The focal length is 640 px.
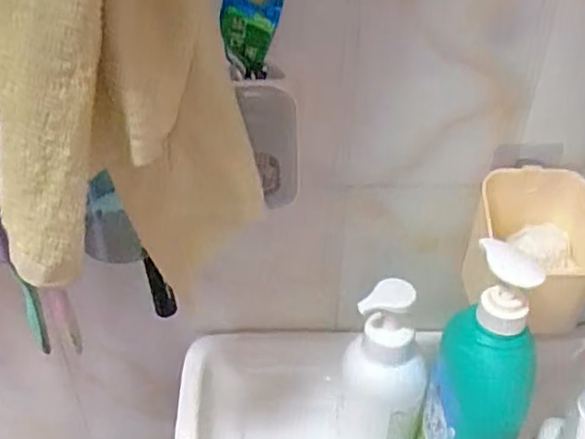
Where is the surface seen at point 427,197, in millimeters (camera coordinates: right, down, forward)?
(130, -21, 618)

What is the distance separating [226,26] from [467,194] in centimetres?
28.0

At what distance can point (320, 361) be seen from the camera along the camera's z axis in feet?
2.246

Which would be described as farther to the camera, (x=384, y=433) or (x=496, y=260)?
(x=384, y=433)

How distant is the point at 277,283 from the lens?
2.205ft

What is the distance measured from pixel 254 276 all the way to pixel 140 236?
215mm

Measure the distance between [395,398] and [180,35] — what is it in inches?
14.05

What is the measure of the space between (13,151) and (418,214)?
0.397 metres

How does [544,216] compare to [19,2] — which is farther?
[544,216]

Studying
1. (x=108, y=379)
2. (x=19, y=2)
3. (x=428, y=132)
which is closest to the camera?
(x=19, y=2)

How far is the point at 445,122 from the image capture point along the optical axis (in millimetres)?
575

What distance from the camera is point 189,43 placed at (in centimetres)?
40.0

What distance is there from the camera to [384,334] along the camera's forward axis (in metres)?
0.559

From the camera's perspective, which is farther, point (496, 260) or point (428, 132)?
point (428, 132)

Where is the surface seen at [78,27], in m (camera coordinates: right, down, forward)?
(-0.107, -0.096, 0.325)

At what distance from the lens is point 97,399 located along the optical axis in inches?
31.30

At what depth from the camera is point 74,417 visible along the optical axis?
0.821 meters

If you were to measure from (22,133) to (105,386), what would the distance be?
511mm

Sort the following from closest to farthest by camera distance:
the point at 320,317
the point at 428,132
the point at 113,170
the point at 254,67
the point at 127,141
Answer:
1. the point at 127,141
2. the point at 113,170
3. the point at 254,67
4. the point at 428,132
5. the point at 320,317

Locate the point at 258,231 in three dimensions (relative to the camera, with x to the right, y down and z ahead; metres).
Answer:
(-0.033, 0.012, 0.628)

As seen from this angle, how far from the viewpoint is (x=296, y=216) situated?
0.632m

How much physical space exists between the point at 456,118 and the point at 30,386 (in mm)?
604

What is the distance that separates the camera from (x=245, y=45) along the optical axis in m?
0.494
